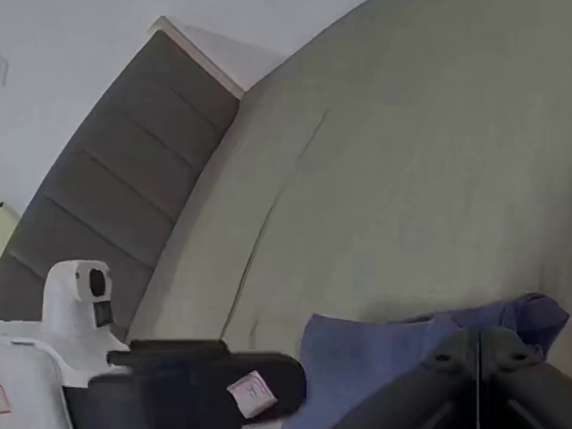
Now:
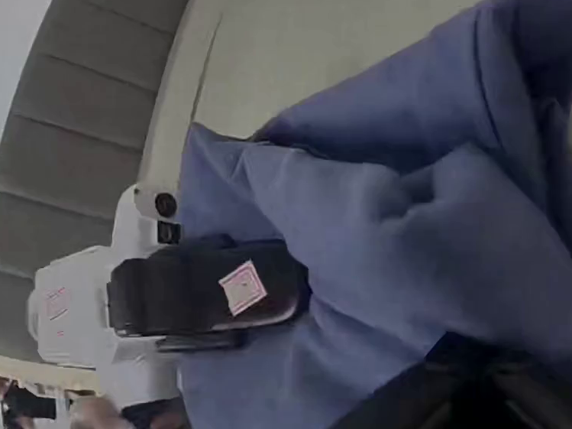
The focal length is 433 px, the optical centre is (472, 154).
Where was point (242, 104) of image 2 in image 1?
[312, 287]
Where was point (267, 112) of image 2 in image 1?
[343, 303]
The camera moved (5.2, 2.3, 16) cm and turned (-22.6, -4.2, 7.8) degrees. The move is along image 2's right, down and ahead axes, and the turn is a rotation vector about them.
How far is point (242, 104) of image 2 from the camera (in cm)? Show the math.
In image 1: (312, 287)
Lens distortion: too large to triangulate
Depth by eye ~ 31.2 cm
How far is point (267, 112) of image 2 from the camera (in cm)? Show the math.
In image 1: (343, 303)
Lens distortion: too large to triangulate
Depth by eye ~ 26.8 cm
